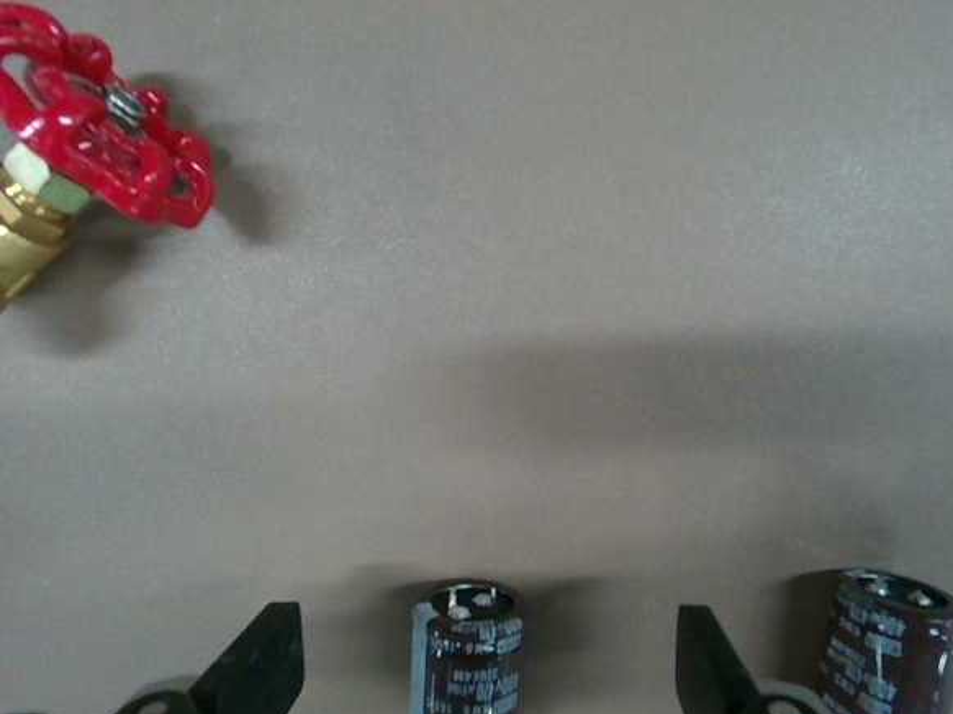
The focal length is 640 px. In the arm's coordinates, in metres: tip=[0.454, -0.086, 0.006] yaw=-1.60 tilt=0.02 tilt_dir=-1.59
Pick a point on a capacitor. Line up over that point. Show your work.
Capacitor: pixel (467, 655)
Spot straight below the gripper: (489, 639)
Offset right in the image ≈ -0.005 m
Offset up in the image ≈ 0.002 m
Image right, in the arm's axes = (cos(yaw), sin(yaw)) = (cos(-1.60), sin(-1.60)) = (-0.029, -1.000)
Image up, in the arm's axes = (-sin(yaw), cos(yaw)) = (1.000, -0.029)
Move = offset right × image right + offset up × image up = -0.005 × (-0.029, -1.000) + 0.002 × (1.000, -0.029) = (0.002, 0.005) m
Goal = tip + move = (0.454, -0.086) + (0.002, 0.005) = (0.456, -0.081) m
Distance to move = √(0.002² + 0.005²) = 0.005 m
Already lined up (within 0.02 m)? 0.005 < 0.02, so yes
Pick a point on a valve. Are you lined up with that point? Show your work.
Valve: pixel (92, 135)
Spot straight below the gripper: (489, 639)
Offset right in the image ≈ -0.074 m
Offset up in the image ≈ 0.119 m
Image right, in the arm's axes = (cos(yaw), sin(yaw)) = (cos(-1.60), sin(-1.60)) = (-0.029, -1.000)
Image up, in the arm's axes = (-sin(yaw), cos(yaw)) = (1.000, -0.029)
Move = offset right × image right + offset up × image up = -0.074 × (-0.029, -1.000) + 0.119 × (1.000, -0.029) = (0.121, 0.071) m
Goal = tip + move = (0.454, -0.086) + (0.121, 0.071) = (0.575, -0.015) m
Distance to move = √(0.121² + 0.071²) = 0.140 m
Lined up (within 0.02 m)? 0.140 ≥ 0.02, so no
